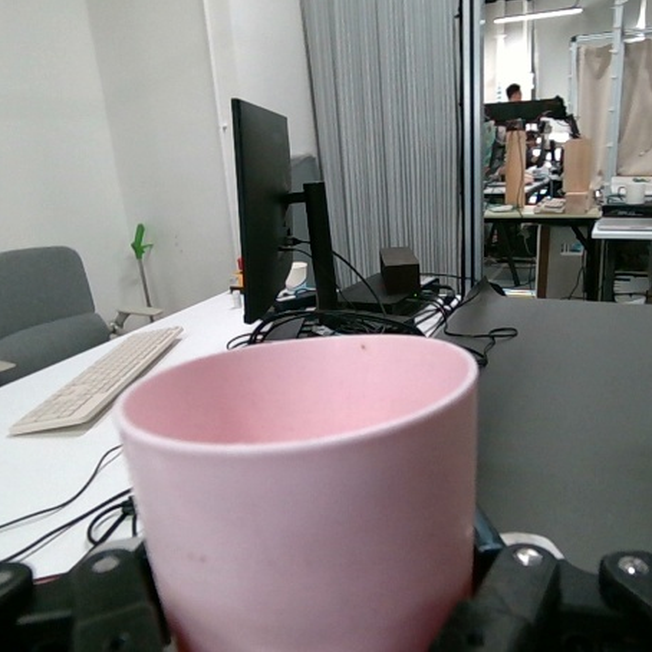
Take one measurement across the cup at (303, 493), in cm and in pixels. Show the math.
True size ≈ 6.1 cm
Endpoints: (134, 493), (474, 493)
Size in pixels = 474 - 134 = 340 px
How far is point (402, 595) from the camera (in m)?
0.093
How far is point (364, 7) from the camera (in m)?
2.440
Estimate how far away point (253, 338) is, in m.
1.143
